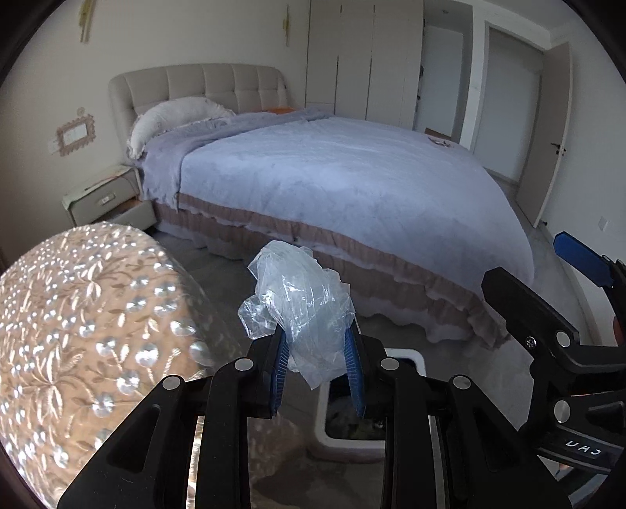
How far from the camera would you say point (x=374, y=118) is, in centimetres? 258.6 centimeters
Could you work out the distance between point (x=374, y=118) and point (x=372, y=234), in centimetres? 268.8 centimeters
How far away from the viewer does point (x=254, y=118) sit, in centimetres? 142.0 centimeters
